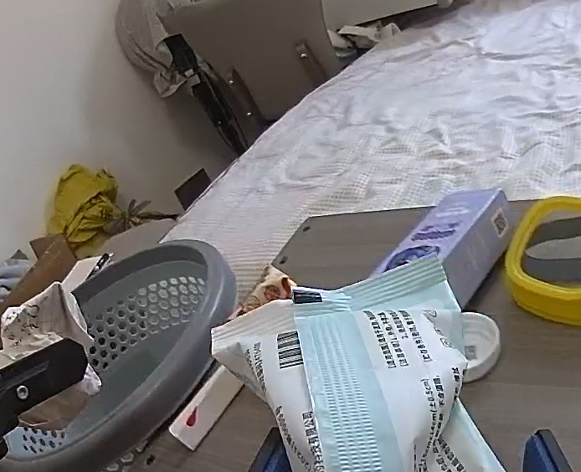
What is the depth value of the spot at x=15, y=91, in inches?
56.0 inches

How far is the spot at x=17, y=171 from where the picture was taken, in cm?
143.1 centimetres

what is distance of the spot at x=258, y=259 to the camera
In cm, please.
65.8 centimetres

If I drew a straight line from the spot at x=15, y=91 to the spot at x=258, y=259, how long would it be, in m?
1.247 metres

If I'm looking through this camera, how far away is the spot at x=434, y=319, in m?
0.131 metres

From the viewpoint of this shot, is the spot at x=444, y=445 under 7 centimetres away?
No

